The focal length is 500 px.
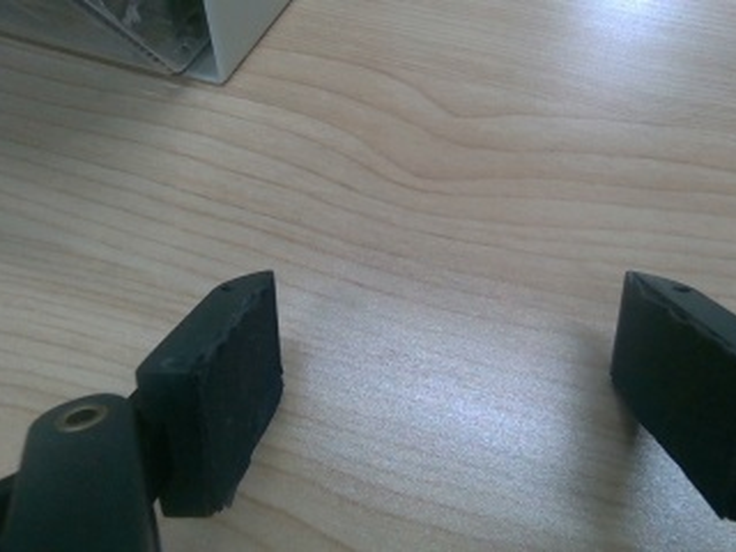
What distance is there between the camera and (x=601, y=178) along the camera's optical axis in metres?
0.128

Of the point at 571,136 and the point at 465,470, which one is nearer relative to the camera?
the point at 465,470

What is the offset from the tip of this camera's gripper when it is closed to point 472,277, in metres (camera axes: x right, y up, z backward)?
(0.008, 0.006, -0.005)

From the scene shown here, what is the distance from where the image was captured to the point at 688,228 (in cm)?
12.0

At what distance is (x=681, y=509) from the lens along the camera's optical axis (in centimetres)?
9.0

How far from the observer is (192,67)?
15.2 cm

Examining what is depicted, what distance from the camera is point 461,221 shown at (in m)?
0.124

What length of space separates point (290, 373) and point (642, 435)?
0.240ft

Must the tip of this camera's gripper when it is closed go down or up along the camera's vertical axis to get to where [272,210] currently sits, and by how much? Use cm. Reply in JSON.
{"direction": "up", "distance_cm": 2.3}

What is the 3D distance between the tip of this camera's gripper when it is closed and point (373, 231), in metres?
0.026

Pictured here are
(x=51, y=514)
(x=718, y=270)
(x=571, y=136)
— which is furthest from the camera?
(x=571, y=136)

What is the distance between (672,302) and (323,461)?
2.72 inches

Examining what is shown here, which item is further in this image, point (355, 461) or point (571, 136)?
point (571, 136)

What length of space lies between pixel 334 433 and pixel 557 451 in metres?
0.045

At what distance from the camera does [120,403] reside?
64mm

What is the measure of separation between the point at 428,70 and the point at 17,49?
13.2 cm

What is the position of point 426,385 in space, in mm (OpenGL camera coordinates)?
(13, -23, -105)

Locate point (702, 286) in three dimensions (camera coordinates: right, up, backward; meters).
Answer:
(0.080, -0.002, -0.113)

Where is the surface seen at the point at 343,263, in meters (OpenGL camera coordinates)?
(-0.005, 0.003, -0.120)

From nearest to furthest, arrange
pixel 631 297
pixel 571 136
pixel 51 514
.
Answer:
pixel 51 514, pixel 631 297, pixel 571 136

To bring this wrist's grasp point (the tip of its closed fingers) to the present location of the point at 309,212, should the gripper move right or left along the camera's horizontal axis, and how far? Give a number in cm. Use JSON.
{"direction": "left", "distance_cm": 3.2}

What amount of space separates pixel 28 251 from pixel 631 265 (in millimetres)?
147

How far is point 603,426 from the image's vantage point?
9.8 centimetres

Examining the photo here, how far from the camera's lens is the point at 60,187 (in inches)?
5.40

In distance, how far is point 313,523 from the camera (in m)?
0.094

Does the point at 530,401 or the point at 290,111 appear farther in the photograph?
the point at 290,111

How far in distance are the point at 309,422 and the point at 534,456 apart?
4.6 cm
